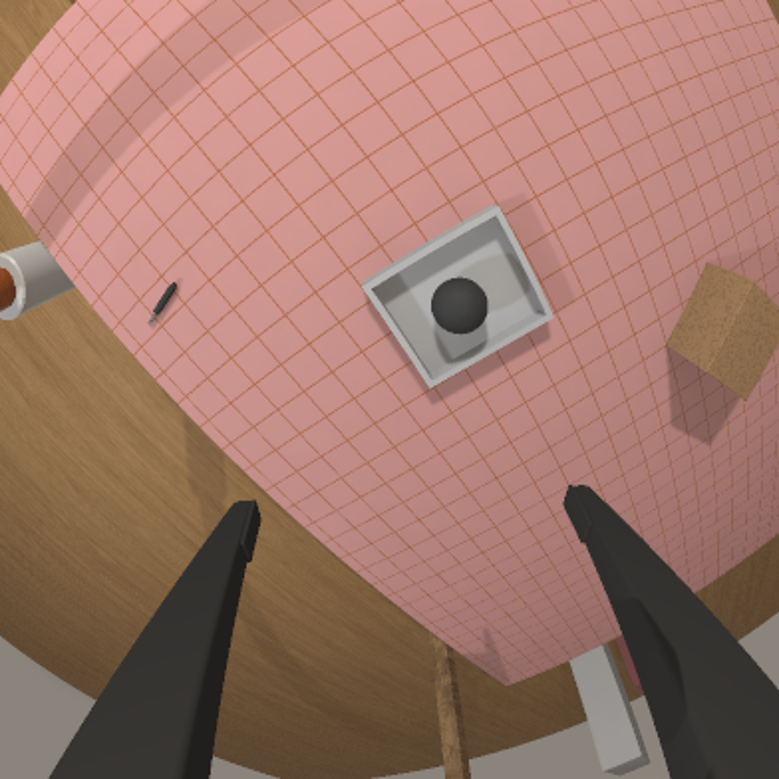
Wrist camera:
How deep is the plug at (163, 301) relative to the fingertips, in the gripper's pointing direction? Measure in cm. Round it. about 35 cm
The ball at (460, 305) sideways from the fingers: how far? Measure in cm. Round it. 7 cm to the right
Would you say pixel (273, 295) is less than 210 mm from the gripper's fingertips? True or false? false
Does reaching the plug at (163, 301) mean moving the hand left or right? left
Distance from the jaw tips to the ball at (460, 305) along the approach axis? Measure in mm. about 296 mm
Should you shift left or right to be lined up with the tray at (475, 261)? right
